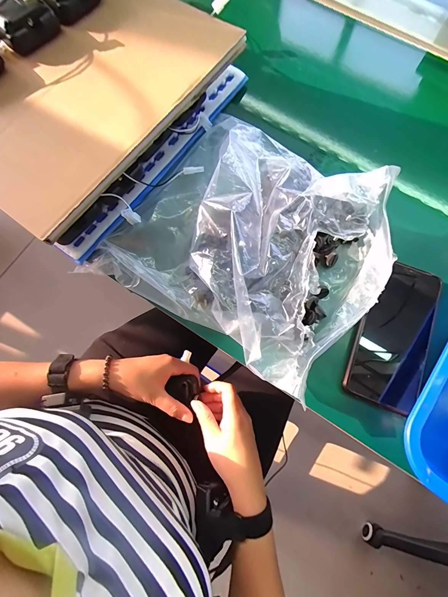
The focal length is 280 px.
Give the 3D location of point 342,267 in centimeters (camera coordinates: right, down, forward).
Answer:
(14.3, -3.8, 34.1)

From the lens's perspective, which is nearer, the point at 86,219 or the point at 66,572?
the point at 66,572

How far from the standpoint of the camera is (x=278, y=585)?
30.5 cm

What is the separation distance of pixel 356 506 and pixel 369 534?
0.075m

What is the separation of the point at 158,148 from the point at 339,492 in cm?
113.5

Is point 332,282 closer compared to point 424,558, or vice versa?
point 332,282

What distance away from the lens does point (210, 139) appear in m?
0.359

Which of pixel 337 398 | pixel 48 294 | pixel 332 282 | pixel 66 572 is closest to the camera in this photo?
pixel 66 572

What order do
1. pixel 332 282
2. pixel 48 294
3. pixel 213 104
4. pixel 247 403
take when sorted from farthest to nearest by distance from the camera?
1. pixel 48 294
2. pixel 247 403
3. pixel 213 104
4. pixel 332 282

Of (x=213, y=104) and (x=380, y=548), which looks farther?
(x=380, y=548)

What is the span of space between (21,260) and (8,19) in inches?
44.39

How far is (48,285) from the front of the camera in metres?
1.463

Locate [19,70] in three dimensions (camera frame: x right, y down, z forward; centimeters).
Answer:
(-26.1, -29.1, 36.0)

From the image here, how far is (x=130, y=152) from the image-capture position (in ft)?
0.966

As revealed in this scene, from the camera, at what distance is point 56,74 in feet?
1.096

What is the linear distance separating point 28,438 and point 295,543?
3.413 feet

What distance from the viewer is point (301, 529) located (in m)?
0.927

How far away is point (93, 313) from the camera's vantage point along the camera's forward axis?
5.805 ft

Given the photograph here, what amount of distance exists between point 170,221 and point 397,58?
52.1 centimetres

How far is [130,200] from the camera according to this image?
0.355m

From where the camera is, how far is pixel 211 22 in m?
0.351

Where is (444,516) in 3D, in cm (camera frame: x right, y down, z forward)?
(68.6, 68.1, 88.1)

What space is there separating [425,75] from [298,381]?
591mm
